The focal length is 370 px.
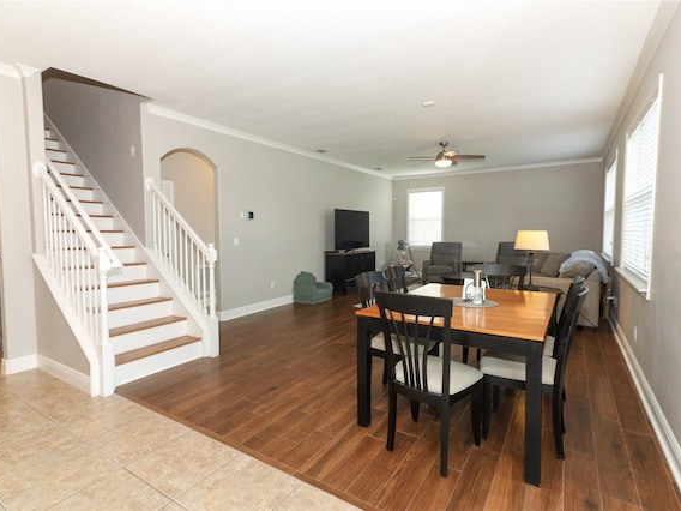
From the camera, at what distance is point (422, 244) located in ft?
32.1

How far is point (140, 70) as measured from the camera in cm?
326

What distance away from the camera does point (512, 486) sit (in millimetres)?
1930

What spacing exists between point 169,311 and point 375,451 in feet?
9.25

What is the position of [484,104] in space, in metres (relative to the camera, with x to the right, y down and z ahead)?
(1.63, -1.70, 4.28)

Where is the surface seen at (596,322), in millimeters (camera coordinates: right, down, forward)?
(3255, 850, 4863)

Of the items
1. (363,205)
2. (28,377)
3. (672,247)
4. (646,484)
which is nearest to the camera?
(646,484)

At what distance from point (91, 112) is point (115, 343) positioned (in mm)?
3448

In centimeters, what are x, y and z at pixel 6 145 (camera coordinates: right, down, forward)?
(-297, -97, 323)

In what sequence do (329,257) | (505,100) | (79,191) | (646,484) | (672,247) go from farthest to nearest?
(329,257), (79,191), (505,100), (672,247), (646,484)

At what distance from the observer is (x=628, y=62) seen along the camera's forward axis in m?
3.22

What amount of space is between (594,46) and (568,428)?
2.82 meters

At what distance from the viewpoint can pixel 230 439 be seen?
2.35 meters

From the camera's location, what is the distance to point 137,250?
440cm

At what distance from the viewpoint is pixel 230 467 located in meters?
2.07

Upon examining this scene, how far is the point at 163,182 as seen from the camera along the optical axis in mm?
6606

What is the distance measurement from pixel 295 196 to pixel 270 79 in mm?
3211

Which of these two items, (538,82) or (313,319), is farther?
(313,319)

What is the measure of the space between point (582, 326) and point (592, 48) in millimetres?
3465

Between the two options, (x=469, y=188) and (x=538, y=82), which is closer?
(x=538, y=82)

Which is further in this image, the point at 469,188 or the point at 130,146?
the point at 469,188

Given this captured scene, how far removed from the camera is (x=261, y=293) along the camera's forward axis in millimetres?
5983

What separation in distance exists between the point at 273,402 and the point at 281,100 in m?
3.04
